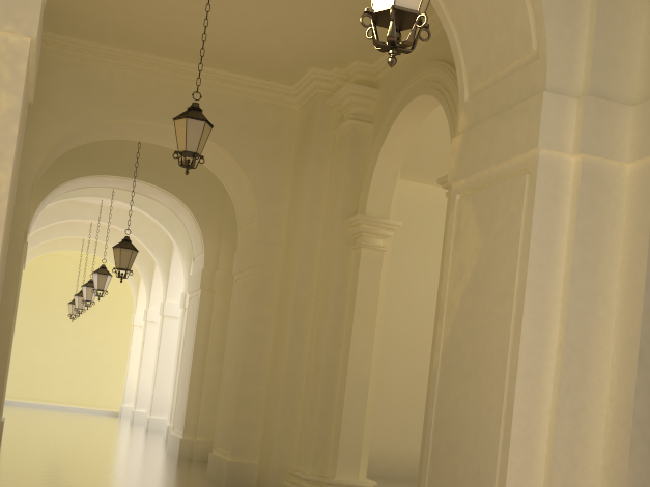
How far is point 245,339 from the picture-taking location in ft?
47.8

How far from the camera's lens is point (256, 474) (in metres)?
14.3

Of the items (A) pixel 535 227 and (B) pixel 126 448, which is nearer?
(A) pixel 535 227

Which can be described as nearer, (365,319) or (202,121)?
(202,121)

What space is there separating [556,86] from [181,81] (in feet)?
29.3

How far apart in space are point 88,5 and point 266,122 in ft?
11.5

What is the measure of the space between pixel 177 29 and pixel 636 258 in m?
8.62

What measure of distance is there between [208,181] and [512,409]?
1365cm

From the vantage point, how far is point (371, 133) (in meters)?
13.7

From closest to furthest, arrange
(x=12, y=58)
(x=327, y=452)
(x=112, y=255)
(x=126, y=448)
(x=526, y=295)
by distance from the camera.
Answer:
(x=12, y=58) < (x=526, y=295) < (x=327, y=452) < (x=126, y=448) < (x=112, y=255)

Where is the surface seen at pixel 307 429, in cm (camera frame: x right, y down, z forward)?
(-26, 277, 1331)

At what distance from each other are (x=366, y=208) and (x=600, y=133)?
6.48m

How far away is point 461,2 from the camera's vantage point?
25.9 ft

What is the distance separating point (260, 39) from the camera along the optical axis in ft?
43.9

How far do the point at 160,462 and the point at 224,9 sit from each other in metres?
8.84

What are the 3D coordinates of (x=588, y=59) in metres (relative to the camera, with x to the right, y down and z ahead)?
(1.95, -1.35, 6.96)

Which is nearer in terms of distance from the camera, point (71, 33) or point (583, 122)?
point (583, 122)

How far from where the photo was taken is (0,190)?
18.2 ft

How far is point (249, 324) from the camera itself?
1462 cm

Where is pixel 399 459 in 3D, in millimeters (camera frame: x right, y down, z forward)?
(1670, 4820, 19936)

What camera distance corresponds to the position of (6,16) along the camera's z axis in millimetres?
5648

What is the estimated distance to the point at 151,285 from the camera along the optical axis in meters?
31.5

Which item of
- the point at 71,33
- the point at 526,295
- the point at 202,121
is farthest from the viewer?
the point at 71,33
